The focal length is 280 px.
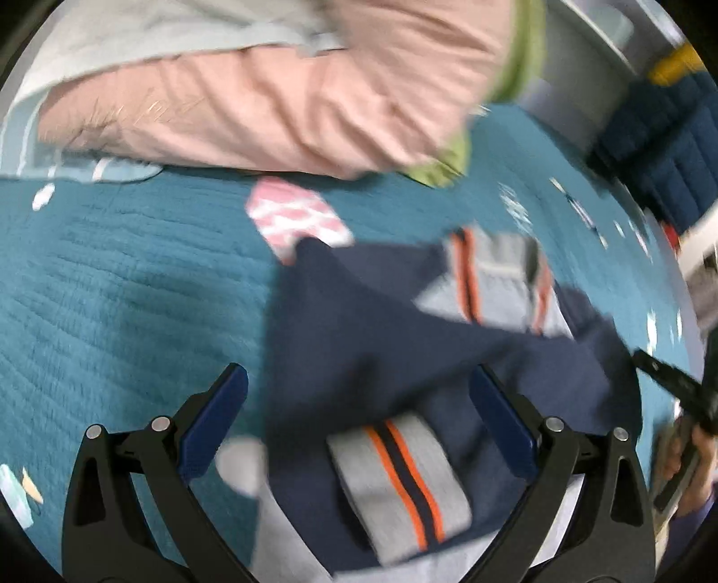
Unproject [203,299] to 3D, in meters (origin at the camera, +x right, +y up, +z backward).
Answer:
(-0.100, -0.006, -0.156)

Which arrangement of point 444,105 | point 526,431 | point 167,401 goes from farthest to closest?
1. point 444,105
2. point 167,401
3. point 526,431

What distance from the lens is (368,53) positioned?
0.419 feet

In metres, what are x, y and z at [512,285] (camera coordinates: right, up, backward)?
(0.140, 0.004, -0.226)

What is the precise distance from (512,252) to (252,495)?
28.7 cm

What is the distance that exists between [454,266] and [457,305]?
0.030 meters

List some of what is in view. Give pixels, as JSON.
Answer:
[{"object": "navy padded jacket", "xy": [664, 148]}, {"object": "teal quilt", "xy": [112, 292]}]

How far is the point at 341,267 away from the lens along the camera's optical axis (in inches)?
7.26

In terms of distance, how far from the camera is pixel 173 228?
6.69 inches

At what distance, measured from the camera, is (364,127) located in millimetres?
150

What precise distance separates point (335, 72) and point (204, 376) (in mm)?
203

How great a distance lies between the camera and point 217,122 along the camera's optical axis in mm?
145

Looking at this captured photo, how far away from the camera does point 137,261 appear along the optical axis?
151 millimetres

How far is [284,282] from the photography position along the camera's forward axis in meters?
0.177

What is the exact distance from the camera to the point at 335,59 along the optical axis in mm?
135

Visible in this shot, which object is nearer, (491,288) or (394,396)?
(394,396)

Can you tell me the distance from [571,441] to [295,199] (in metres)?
0.224
